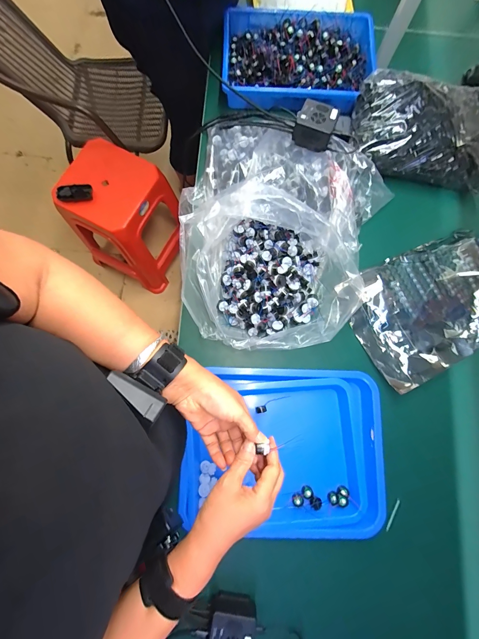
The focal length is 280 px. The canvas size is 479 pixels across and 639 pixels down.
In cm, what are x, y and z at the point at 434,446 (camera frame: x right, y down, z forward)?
(41.4, 27.0, 59.1)

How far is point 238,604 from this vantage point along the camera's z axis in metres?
0.505

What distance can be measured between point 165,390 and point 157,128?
1170mm

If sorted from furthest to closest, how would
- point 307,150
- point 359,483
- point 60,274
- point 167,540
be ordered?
point 307,150
point 359,483
point 167,540
point 60,274

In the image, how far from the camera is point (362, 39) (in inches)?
27.72

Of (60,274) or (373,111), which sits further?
(373,111)

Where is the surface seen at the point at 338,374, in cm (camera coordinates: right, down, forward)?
(19.6, 10.9, 55.4)

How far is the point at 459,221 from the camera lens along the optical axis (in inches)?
26.79

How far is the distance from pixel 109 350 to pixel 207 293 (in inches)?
10.95

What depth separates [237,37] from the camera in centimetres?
72.9

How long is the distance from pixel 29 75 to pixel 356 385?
59.49 inches

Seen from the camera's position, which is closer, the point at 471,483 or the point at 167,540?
the point at 167,540

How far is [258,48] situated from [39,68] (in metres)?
0.913

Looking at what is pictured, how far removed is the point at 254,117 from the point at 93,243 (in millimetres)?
1053

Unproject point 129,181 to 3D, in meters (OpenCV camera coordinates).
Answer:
(-0.377, -0.473, 0.951)

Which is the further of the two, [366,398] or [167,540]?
[366,398]

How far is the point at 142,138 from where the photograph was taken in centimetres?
110.1

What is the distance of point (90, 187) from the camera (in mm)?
935

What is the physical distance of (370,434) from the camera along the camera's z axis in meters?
0.547

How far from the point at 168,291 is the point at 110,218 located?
531 mm

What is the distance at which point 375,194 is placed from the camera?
65.9 cm

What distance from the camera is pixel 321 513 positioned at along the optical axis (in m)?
0.514

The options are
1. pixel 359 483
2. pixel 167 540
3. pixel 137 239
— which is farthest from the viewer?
pixel 137 239
